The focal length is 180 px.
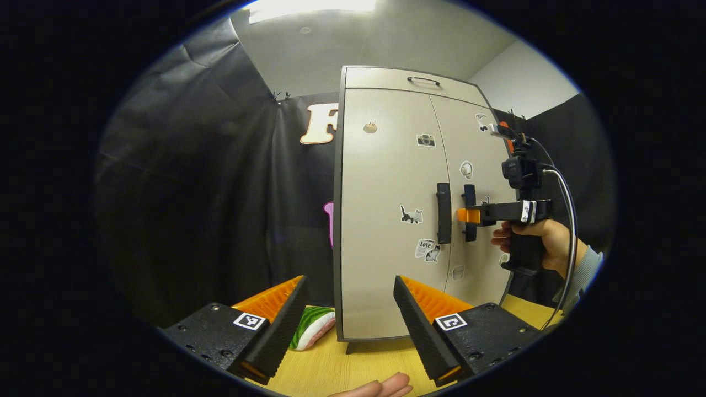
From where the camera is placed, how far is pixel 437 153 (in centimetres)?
37.8

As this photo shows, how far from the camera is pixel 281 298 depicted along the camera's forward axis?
0.10 meters

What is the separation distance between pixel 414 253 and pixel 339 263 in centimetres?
16.5

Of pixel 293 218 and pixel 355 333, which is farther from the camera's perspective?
pixel 293 218

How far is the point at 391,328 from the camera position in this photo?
334 mm

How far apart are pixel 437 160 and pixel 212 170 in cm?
66.8

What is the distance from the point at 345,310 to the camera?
1.124ft

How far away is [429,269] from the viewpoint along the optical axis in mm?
349

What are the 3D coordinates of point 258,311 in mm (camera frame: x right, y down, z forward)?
(-58, 77, 77)

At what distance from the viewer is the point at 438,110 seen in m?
0.40

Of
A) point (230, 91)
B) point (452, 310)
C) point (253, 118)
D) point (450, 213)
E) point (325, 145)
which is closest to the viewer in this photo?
point (452, 310)

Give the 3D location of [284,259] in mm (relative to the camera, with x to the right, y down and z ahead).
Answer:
(-340, 331, 780)

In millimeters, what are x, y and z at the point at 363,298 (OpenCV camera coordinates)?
(24, 251, 346)

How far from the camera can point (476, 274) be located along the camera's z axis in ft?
1.12

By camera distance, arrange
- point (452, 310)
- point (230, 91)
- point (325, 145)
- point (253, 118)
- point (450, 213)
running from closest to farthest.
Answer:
point (452, 310)
point (450, 213)
point (230, 91)
point (253, 118)
point (325, 145)

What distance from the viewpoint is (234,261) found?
20.65 inches

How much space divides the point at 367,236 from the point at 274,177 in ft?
2.17

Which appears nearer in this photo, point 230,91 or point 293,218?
point 230,91

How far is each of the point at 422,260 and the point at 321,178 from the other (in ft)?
2.03

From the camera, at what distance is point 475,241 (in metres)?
0.35

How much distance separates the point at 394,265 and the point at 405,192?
18.3cm

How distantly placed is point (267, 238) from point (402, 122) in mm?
813

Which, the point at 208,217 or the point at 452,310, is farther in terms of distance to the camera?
the point at 208,217
